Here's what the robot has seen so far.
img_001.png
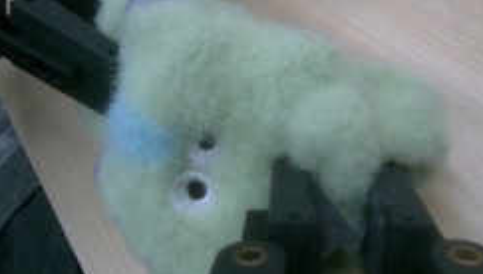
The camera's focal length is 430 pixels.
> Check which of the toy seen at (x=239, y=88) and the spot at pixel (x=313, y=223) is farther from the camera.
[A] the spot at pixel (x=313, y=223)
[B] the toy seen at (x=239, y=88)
[B] the toy seen at (x=239, y=88)
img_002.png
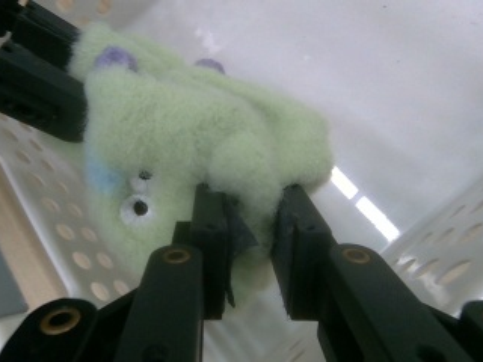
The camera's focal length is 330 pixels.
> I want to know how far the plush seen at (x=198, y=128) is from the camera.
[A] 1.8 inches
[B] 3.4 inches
[B] 3.4 inches
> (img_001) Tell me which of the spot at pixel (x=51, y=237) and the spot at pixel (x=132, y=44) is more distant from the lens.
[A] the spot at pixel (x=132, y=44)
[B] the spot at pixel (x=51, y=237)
[B] the spot at pixel (x=51, y=237)
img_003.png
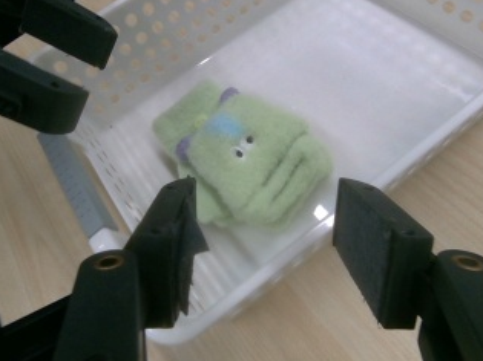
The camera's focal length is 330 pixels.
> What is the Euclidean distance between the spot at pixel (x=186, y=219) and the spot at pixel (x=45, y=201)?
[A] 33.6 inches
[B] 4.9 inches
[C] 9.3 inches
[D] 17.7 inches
[C] 9.3 inches
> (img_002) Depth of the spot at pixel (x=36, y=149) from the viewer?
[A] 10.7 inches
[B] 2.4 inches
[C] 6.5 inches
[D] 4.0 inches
[C] 6.5 inches
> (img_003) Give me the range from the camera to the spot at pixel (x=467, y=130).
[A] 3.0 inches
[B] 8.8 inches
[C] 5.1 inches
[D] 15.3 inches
[B] 8.8 inches
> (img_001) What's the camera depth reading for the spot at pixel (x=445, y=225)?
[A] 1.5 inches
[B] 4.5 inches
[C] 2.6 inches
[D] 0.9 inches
[B] 4.5 inches
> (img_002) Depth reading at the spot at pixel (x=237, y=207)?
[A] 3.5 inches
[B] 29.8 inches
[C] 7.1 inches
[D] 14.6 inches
[A] 3.5 inches
